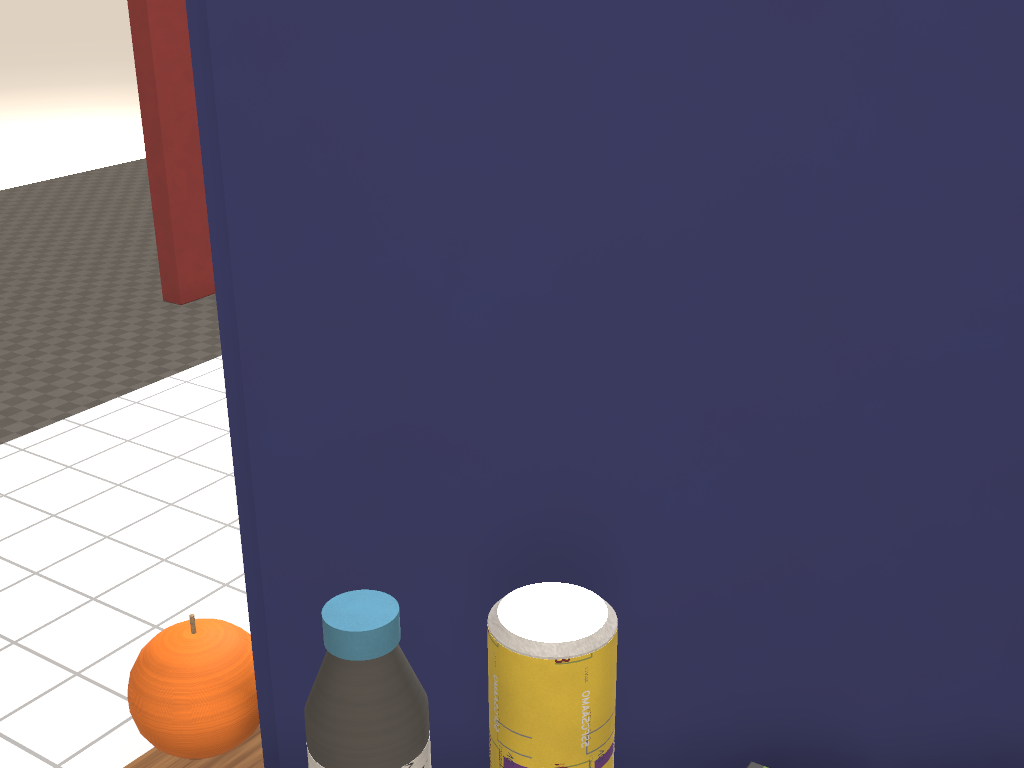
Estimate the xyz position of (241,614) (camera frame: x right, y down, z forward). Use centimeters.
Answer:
(-16.4, 14.0, 74.7)

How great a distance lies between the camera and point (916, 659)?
57.2 centimetres

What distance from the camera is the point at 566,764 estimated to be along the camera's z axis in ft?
1.63

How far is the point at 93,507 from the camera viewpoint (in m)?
0.88

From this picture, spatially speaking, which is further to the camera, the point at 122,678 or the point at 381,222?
the point at 122,678

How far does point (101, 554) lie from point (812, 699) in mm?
477

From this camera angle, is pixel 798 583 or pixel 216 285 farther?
pixel 798 583

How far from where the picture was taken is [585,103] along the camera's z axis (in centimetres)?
47.9

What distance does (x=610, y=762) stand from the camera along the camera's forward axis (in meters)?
0.52

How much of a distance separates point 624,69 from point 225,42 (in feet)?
0.50

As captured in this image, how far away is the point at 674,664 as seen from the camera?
575mm

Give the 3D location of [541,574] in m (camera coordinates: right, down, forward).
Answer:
(0.013, 0.086, 0.558)

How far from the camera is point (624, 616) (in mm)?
566

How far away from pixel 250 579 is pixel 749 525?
8.97 inches

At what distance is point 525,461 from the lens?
53.7cm

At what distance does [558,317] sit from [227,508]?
17.33 inches

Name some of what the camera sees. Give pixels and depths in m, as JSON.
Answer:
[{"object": "bottle", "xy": [366, 690], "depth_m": 0.473}]
